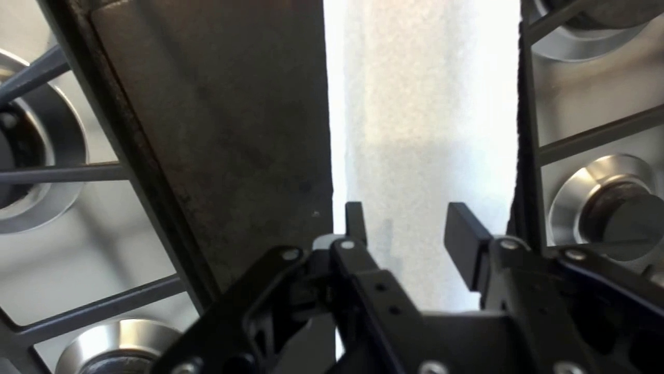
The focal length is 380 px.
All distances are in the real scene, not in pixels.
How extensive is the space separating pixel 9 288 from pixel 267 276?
320mm

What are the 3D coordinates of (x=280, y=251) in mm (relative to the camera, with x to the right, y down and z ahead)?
(-17, 20, 120)

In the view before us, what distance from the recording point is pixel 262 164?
0.207 metres

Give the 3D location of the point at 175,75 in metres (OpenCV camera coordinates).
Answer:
(-0.077, -0.055, 0.185)

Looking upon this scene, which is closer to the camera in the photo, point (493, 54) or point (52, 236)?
point (493, 54)

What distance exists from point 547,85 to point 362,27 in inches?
9.33

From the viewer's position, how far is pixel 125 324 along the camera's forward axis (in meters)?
0.330

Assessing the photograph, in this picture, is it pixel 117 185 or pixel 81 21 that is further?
pixel 117 185

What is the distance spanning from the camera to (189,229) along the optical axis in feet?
0.695

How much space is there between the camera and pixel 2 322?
235mm

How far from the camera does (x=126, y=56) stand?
179 mm

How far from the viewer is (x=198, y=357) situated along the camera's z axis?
0.080 meters

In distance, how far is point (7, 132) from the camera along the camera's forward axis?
9.55 inches

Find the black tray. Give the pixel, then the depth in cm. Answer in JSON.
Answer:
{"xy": [233, 129], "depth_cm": 19.8}

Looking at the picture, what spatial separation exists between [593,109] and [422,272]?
26.6 cm

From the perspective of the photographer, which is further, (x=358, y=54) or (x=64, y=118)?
(x=64, y=118)

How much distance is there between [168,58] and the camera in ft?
0.597

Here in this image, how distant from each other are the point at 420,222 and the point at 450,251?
0.025 m
